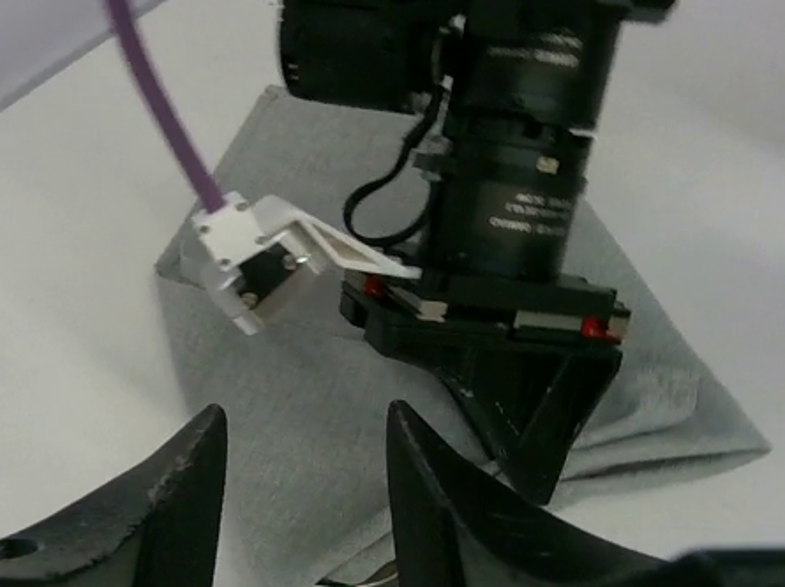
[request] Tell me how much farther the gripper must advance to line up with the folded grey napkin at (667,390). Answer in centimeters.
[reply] 9.5 cm
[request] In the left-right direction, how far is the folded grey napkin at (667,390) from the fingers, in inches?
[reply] right by 6.4 in
